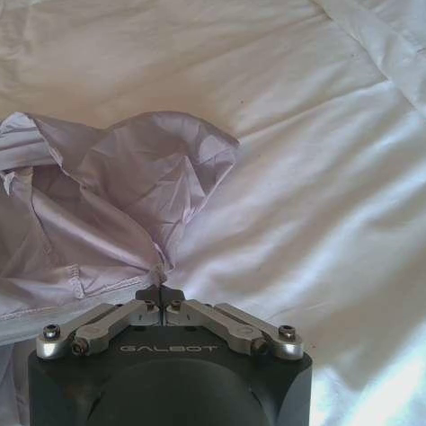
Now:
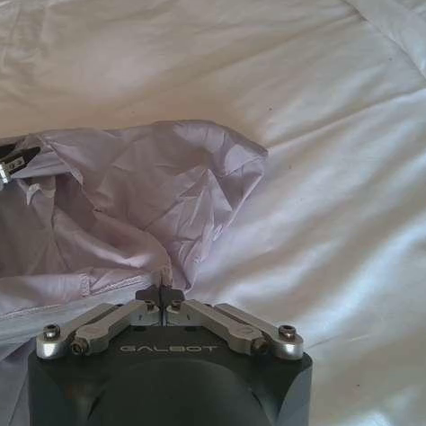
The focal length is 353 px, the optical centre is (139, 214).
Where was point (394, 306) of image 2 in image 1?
[348, 276]
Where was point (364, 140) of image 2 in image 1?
[326, 129]
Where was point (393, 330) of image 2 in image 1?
[346, 297]
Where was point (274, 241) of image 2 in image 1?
[243, 222]
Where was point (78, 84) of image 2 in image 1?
[61, 80]
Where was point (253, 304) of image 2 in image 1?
[225, 280]
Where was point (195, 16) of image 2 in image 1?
[174, 14]
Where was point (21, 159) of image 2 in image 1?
moved
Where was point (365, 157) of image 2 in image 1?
[327, 145]
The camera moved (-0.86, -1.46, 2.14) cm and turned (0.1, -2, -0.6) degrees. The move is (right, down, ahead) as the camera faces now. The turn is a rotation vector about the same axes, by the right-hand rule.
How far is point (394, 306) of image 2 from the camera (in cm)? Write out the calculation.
Same point in image 1: (348, 276)
Lens distortion: small
Without the rotation = (348, 276) rotated by (-0.1, 2, 0.6) degrees = (364, 280)
Shift in x = 364 - 394 = -30 px
Pixels from centre = 364 - 139 = 225 px
Depth = (focal length * move right - pixels from centre * move ahead) / shift = (353 * (-0.86) - 225 * 2.14) / (-30) = (-303.58 - 481.5) / (-30) = -785.08 / (-30) = 26.2 cm
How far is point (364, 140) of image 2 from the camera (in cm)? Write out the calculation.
Same point in image 1: (326, 129)
Lens distortion: small
Without the rotation = (326, 129) rotated by (-0.1, 2, 0.6) degrees = (343, 130)
Shift in x = 343 - 364 = -21 px
Pixels from centre = 343 - 139 = 204 px
Depth = (focal length * move right - pixels from centre * move ahead) / shift = (353 * (-0.86) - 204 * 2.14) / (-21) = (-303.58 - 436.56) / (-21) = -740.14 / (-21) = 35.2 cm
